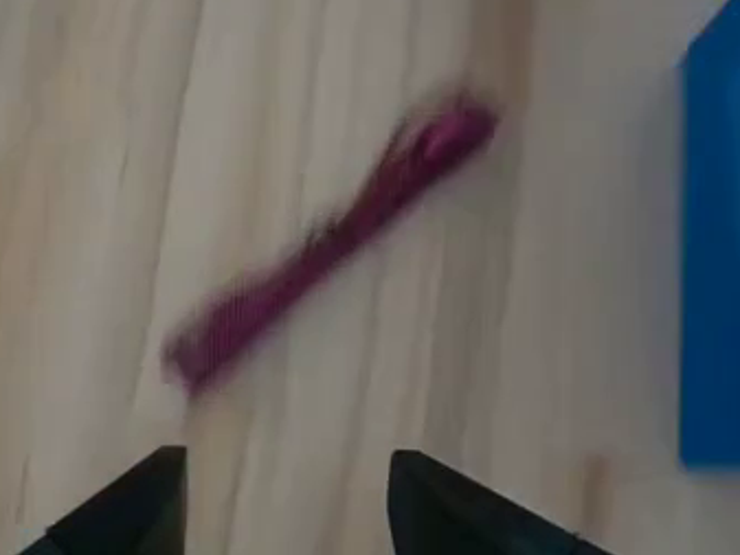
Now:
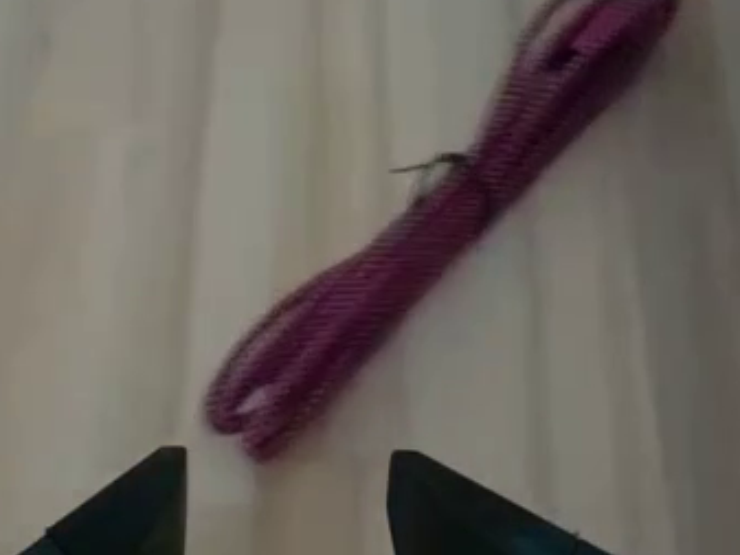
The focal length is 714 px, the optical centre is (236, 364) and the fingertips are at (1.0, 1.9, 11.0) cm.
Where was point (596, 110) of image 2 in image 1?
[436, 186]
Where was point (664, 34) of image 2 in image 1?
[489, 136]
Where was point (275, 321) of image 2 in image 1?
[216, 311]
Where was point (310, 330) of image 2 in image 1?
[236, 319]
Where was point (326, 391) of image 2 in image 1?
[239, 353]
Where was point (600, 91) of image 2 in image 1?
[439, 174]
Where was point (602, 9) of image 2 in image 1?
[450, 124]
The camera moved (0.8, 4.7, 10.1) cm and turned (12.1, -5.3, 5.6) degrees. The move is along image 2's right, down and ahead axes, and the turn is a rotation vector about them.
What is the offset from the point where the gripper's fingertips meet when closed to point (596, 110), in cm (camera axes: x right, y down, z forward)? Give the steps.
In image 1: (436, 186)
Lens distortion: small
Corrected for the turn = (436, 186) rotated by (-12.1, 5.3, -5.6) degrees = (490, 316)
Shift in y = 316 - 110 = 206 px
Pixels from centre = 316 - 364 = -48 px
Depth = (focal length · move down - pixels from centre · move ahead) / shift = (714 · 4.7 - (-48) · 10.1) / 206 = (3355.8 - (-484.8)) / 206 = 3840.6 / 206 = 18.6 cm
Right of the camera = (x - centre x) · depth / focal length = (596 - 236) · 18.6 / 714 = 9.4 cm
Down from the camera = (y - centre y) · depth / focal length = (110 - 364) · 18.6 / 714 = -6.6 cm
Offset = (right, down, depth) - fingertips = (9.4, -6.6, 18.6) - (1.0, 1.9, 11.0) = (8.4, -8.5, 7.6) cm
Between the fingers? no
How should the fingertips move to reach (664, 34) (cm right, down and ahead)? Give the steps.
In image 1: (489, 136)
Lens distortion: small
Corrected for the turn = (489, 136) rotated by (-12.1, 5.3, -5.6) degrees = (536, 263)
Shift in y = 263 - 34 = 229 px
Pixels from centre = 263 - 364 = -101 px
Depth = (focal length · move down - pixels from centre · move ahead) / shift = (714 · 4.7 - (-101) · 10.1) / 229 = (3355.8 - (-1020.1)) / 229 = 4375.9 / 229 = 19.1 cm
Right of the camera ≈ 11.6 cm
Down from the camera ≈ -9.0 cm
Offset = (right, down, depth) - fingertips = (11.6, -9.0, 19.1) - (1.0, 1.9, 11.0) = (10.6, -10.9, 8.1) cm
Between the fingers? no
